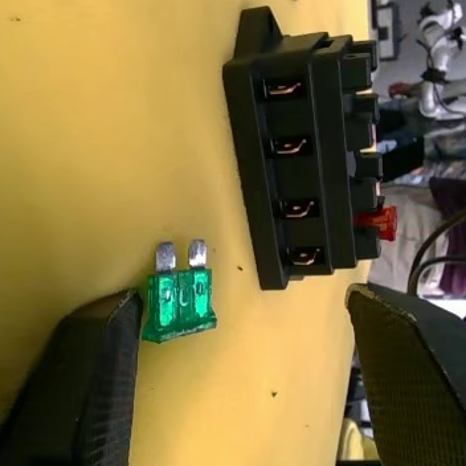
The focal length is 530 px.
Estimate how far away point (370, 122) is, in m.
0.151
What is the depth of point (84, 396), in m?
0.062
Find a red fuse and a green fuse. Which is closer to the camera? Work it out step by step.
Red fuse: pixel (383, 219), depth ≈ 16.2 cm
Green fuse: pixel (179, 294), depth ≈ 11.3 cm
Comparison: 11.3 < 16.2
Closer: green fuse
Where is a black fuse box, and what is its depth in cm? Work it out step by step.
Pixel: (303, 119)
Edge pixels: (236, 149), (373, 143)
Size in the image = √((373 − 236)² + (149 − 143)²) = 137 px
Physical size ≈ 4.0 cm
Distance from the camera = focal length × physical size / size in the image = 530 × 4.0 / 137 = 15.5 cm
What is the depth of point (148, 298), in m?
0.108
